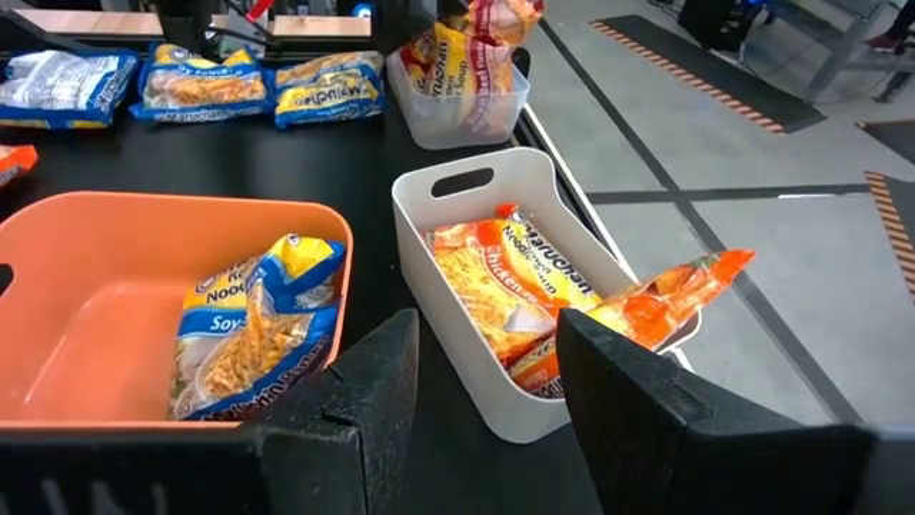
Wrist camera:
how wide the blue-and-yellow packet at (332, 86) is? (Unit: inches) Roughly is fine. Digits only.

5

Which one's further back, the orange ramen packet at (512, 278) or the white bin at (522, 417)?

orange ramen packet

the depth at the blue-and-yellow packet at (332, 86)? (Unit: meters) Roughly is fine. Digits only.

0.51

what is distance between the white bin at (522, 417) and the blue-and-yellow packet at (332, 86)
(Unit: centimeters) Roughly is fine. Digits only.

41

